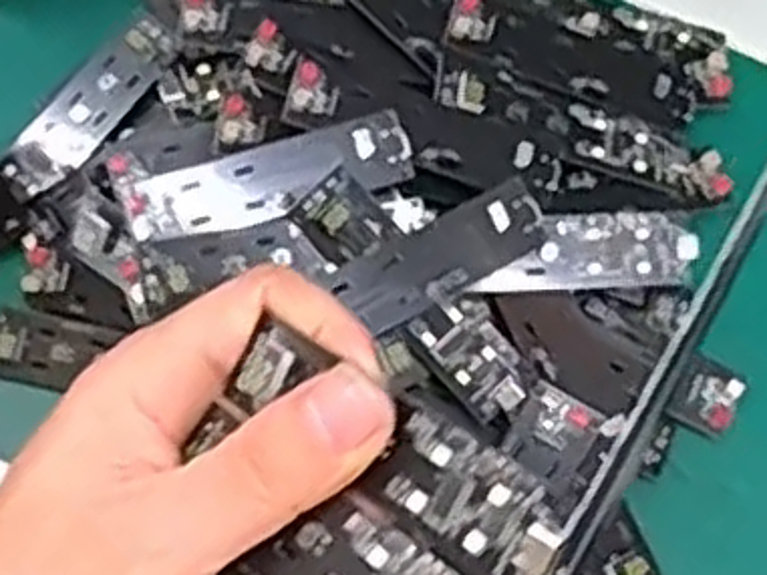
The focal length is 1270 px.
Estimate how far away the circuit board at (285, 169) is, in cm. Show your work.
Edges: (127, 225), (410, 142)
Real size: about 9.3 cm
Apparent size = sqrt((410 - 127)^2 + (225 - 142)^2) = 295 px
Distance = focal length * real size / apparent size = 1270 * 9.3 / 295 = 40.0 cm
